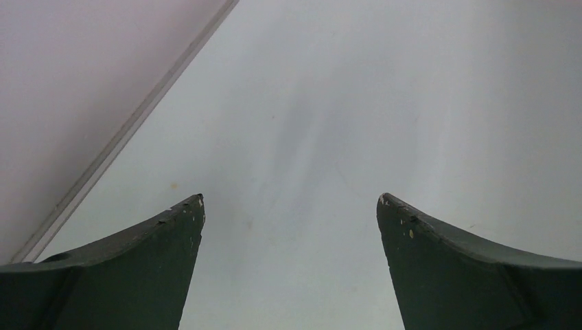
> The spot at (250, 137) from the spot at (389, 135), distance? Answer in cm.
Approximately 15.7 cm.
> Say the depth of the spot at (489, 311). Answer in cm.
The depth is 6.5 cm.
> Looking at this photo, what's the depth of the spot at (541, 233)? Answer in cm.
I'd say 27.1 cm.
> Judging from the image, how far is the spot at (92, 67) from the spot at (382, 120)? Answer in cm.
Somewhere around 33.0 cm.
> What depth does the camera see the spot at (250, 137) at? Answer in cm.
I'd say 33.4 cm.
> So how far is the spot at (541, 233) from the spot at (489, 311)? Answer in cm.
Roughly 28.0 cm.
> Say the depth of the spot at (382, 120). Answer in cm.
The spot at (382, 120) sits about 34.3 cm away.
